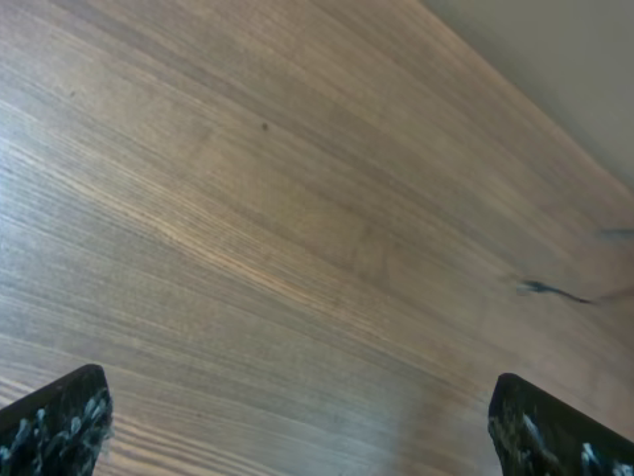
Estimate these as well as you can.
the spot at pixel (433, 316)-the spot at pixel (19, 191) closer to camera = the spot at pixel (19, 191)
the spot at pixel (573, 66) observed depth = 0.519 m
camera-to-spot at pixel (560, 78) distance = 0.537 m
deeper object, the spot at pixel (527, 279) vs the spot at pixel (354, 171) = the spot at pixel (527, 279)
the spot at pixel (328, 262) camera depth = 0.379 m
